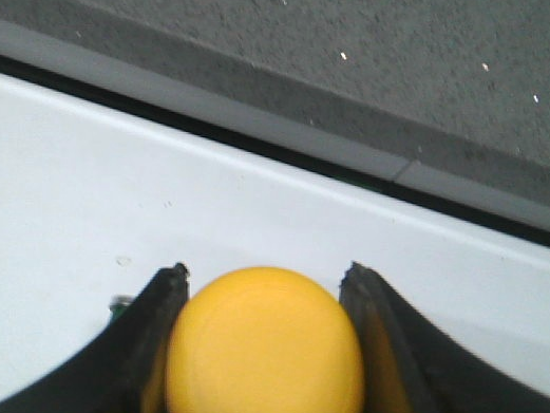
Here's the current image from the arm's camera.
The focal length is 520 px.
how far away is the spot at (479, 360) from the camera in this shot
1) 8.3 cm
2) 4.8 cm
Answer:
1) 8.3 cm
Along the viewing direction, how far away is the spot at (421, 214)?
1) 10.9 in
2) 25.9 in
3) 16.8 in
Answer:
3) 16.8 in
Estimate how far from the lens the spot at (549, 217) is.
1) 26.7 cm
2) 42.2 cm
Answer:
2) 42.2 cm
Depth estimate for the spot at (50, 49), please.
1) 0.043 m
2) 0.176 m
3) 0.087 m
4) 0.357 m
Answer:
4) 0.357 m
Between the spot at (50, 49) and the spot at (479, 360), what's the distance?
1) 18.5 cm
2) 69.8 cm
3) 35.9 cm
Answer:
3) 35.9 cm
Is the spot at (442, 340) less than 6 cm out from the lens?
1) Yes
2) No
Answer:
2) No
